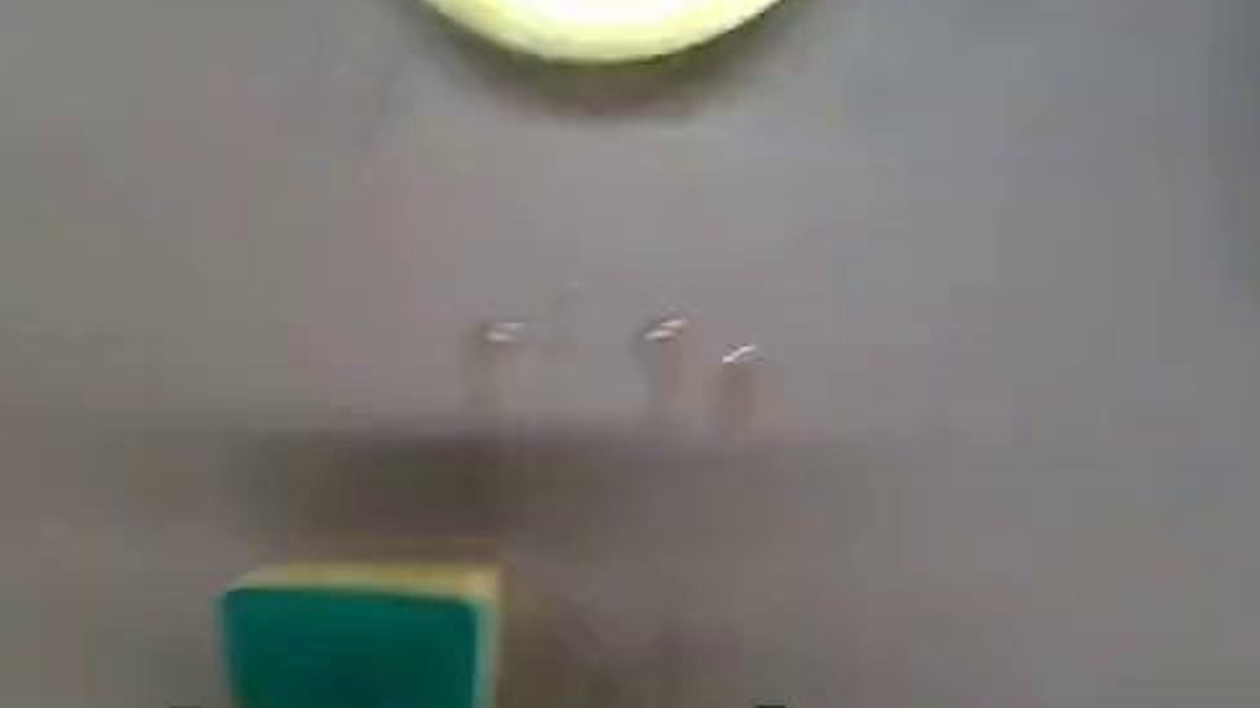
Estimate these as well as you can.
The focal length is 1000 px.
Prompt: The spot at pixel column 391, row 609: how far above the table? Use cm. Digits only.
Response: 3.9

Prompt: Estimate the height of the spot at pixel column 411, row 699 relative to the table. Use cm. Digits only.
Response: 3.8

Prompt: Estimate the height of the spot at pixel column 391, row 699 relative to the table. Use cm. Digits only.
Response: 3.8

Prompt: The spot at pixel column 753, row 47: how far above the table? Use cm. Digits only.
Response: 0.0

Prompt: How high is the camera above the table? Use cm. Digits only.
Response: 26.4

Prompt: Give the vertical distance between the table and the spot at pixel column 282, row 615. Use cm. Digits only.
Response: 3.9

